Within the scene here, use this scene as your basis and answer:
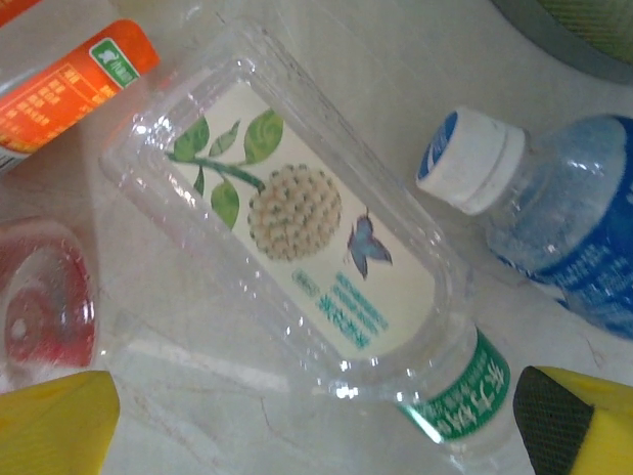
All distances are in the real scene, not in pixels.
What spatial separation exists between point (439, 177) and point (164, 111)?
0.267 ft

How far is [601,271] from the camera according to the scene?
112 mm

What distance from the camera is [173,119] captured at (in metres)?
0.094

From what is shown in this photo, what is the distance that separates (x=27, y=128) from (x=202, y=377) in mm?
108

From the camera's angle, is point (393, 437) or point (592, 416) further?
point (393, 437)

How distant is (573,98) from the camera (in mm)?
162

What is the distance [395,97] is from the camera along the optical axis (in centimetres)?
15.4

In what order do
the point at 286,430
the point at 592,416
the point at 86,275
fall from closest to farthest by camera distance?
the point at 592,416 → the point at 86,275 → the point at 286,430

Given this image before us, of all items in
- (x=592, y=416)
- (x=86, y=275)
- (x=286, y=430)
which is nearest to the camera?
(x=592, y=416)

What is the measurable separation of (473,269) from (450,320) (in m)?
0.063

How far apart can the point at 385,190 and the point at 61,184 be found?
0.391ft

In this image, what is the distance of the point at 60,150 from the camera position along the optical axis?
5.65 inches

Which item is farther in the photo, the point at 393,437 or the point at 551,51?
the point at 393,437

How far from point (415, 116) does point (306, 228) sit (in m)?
0.083

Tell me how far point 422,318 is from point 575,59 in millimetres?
124

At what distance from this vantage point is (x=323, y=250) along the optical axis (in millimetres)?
100

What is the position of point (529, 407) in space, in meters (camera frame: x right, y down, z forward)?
(0.047, 0.038, 0.089)

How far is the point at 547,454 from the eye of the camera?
0.083 meters

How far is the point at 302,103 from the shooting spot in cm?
9.8

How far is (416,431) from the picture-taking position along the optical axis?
0.176 meters

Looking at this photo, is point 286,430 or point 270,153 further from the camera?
point 286,430

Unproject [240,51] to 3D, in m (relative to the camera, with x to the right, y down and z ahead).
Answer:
(-0.018, -0.044, 0.094)

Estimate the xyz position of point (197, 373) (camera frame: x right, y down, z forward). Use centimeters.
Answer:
(-4.8, 5.5, 16.1)
